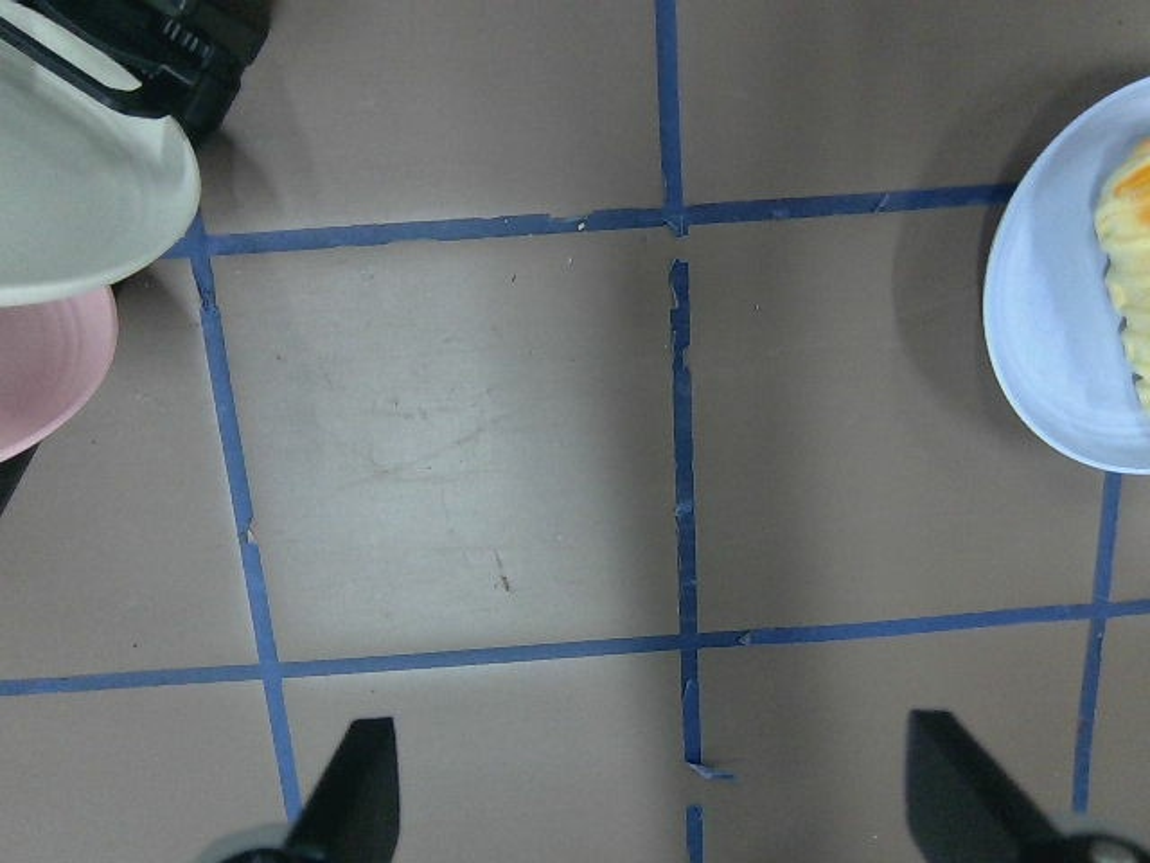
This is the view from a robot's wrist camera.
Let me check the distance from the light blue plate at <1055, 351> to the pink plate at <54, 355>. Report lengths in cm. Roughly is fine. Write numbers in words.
Forty-nine centimetres.
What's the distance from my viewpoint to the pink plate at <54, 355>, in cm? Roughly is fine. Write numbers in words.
Thirty-six centimetres.
